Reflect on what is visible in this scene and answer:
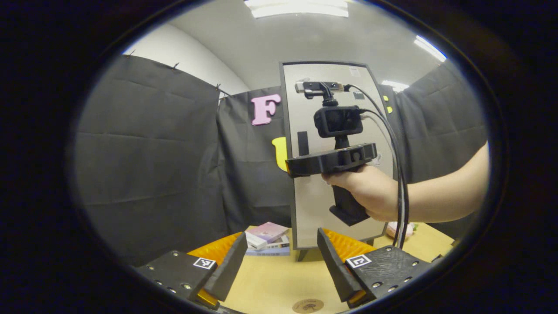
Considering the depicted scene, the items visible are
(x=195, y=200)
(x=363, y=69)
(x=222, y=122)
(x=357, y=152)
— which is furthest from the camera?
(x=222, y=122)

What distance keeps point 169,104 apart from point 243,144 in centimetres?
77.1

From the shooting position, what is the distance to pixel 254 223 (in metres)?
1.083

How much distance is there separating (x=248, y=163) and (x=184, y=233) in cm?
84.7

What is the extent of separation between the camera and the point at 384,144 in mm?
407

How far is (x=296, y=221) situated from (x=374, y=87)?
0.693 metres

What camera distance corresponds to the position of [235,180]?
3.795 feet

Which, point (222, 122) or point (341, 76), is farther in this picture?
point (222, 122)

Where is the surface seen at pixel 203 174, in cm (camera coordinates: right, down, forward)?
(-62.9, 15.1, 103.8)

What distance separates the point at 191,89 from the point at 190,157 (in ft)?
2.388

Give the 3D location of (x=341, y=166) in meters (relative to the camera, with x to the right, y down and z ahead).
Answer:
(0.082, 0.012, 0.170)

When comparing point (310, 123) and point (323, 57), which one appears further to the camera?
point (323, 57)

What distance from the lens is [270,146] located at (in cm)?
118.2

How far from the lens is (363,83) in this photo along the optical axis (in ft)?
1.378

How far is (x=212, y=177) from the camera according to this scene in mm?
1114

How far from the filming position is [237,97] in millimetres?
1318

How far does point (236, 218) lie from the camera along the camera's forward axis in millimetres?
1106

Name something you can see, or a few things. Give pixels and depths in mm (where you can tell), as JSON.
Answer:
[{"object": "round wooden coaster", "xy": [307, 305]}, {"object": "wooden table", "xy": [270, 283]}, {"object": "pale door", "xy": [318, 205], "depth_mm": 447}]
